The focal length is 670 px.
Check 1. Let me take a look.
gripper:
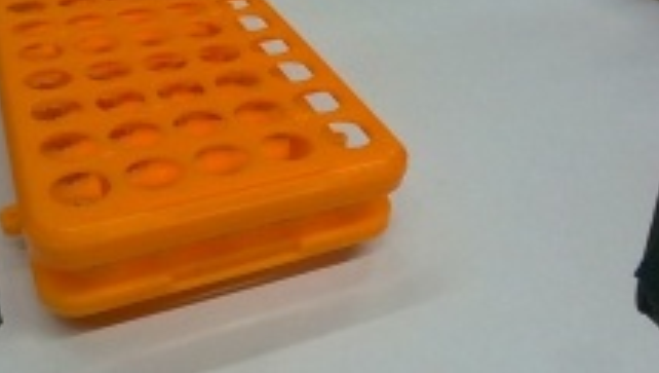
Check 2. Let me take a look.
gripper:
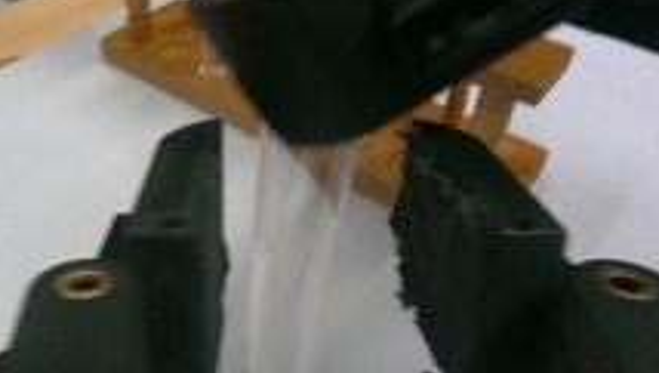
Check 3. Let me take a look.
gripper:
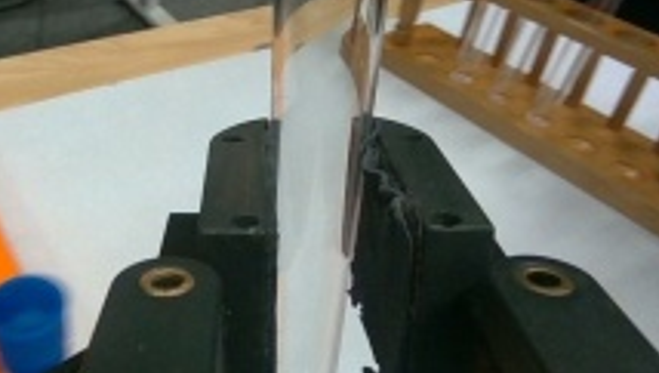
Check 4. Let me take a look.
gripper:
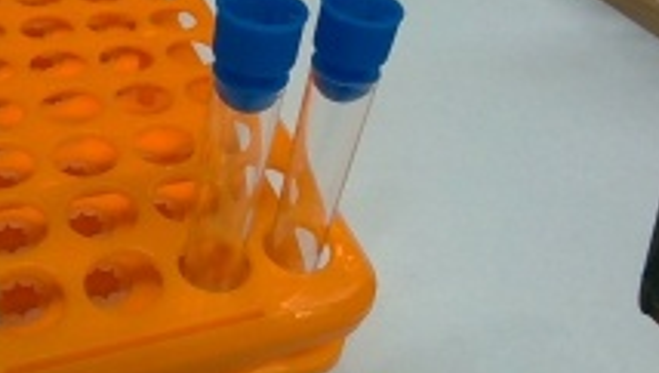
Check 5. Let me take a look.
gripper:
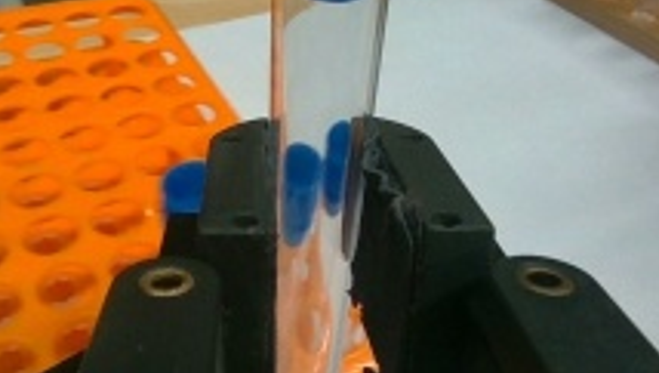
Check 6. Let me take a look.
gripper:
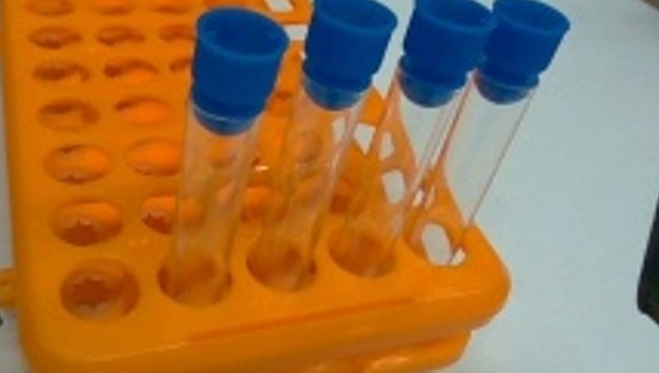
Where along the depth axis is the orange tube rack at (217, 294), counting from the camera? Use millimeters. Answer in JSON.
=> {"value_mm": 158}
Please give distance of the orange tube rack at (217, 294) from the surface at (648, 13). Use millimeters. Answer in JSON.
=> {"value_mm": 418}
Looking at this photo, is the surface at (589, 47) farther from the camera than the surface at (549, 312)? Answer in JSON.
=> {"value": true}
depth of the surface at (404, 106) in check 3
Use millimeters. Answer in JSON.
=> {"value_mm": 449}
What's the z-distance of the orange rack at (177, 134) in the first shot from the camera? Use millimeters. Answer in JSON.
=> {"value_mm": 222}
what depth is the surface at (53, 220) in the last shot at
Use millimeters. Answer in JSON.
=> {"value_mm": 164}
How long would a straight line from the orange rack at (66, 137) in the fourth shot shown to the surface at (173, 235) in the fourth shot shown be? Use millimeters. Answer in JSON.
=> {"value_mm": 47}
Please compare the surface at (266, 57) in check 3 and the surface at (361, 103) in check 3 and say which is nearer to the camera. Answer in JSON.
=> {"value": "surface at (361, 103) in check 3"}
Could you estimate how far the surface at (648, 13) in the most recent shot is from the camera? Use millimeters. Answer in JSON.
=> {"value_mm": 470}
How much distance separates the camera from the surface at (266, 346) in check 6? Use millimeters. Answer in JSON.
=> {"value_mm": 157}
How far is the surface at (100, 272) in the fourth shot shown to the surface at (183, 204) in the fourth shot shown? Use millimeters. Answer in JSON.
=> {"value_mm": 31}
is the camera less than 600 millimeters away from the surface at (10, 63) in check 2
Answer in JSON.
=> {"value": true}
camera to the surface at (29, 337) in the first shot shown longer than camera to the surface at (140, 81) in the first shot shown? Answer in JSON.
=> {"value": false}
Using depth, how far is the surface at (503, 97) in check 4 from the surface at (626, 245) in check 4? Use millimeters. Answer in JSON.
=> {"value_mm": 97}
